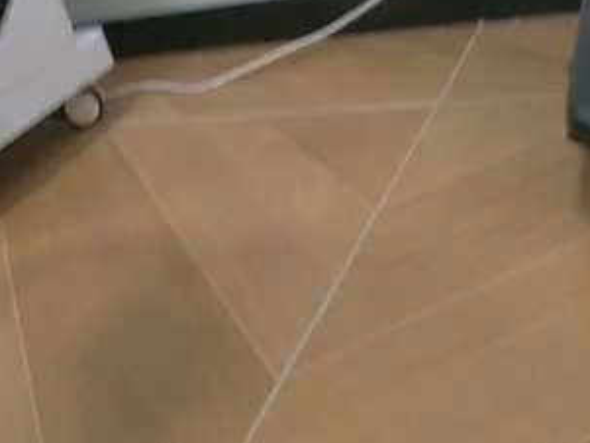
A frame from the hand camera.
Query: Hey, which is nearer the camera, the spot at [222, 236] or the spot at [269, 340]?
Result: spot at [269, 340]
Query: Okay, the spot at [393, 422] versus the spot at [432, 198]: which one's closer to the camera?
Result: spot at [393, 422]
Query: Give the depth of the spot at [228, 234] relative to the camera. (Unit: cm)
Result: 62.7
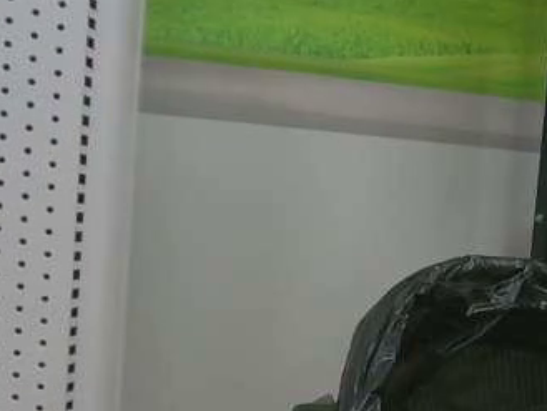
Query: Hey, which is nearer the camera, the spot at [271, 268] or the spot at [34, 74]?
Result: spot at [34, 74]
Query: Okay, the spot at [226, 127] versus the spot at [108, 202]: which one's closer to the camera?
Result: spot at [108, 202]
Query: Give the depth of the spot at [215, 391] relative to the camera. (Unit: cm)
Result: 101.1
